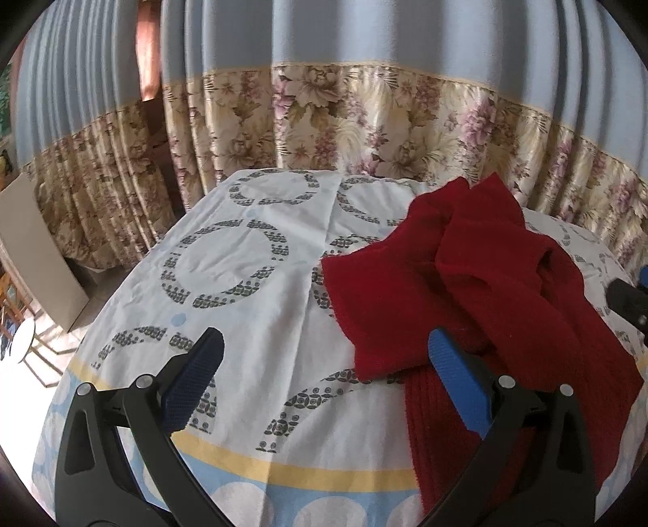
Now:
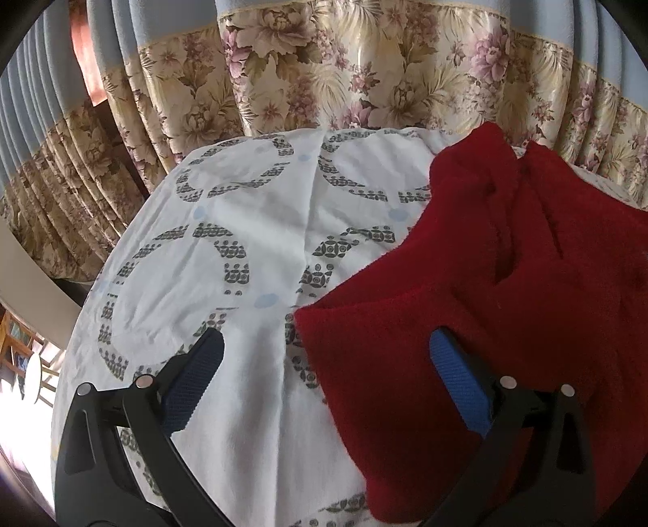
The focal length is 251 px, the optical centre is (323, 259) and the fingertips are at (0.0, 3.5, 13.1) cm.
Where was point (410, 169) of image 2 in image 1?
[398, 207]
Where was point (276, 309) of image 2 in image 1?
[306, 265]
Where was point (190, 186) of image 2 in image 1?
[242, 195]
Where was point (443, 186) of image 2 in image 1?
[413, 215]
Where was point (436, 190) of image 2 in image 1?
[409, 217]
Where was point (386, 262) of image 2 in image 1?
[372, 245]
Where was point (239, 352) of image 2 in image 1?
[282, 283]
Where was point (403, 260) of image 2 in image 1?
[382, 245]
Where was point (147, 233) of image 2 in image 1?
[206, 220]
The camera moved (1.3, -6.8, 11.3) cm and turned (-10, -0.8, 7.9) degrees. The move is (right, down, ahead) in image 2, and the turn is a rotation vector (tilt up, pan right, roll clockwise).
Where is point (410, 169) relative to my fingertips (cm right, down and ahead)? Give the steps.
Same point in image 1: (398, 207)
Lens distortion: too large to triangulate
Estimated depth ≈ 25.4 cm
Right of the camera ≈ 9.7 cm
Down from the camera ≈ -10.0 cm
From the fingertips = (right, down, depth) − fingertips = (9.7, -10.0, 25.4) − (0.0, 3.5, 13.1) = (9.7, -13.5, 12.3) cm
Between the fingers? no
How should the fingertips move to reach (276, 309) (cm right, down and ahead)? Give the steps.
Same point in image 1: (306, 265)
Lens distortion: small
Corrected for the turn = (306, 265) rotated by (10, 0.8, -7.9) degrees = (307, 223)
Disparity in y = 223 − 309 = -86 px
Pixels from centre = 223 − 259 = -36 px
Depth = (focal length × move down − pixels from centre × move ahead) ÷ disparity = (251 × (-6.8) − (-36) × 11.3) ÷ (-86) = (-1706.8 − (-406.8)) ÷ (-86) = -1300 ÷ (-86) = 15.1 cm
Right of the camera ≈ -3.0 cm
Down from the camera ≈ 3.1 cm
From the fingertips = (right, down, depth) − fingertips = (-3.0, 3.1, 15.1) − (0.0, 3.5, 13.1) = (-3.0, -0.4, 2.0) cm
Between the fingers? no
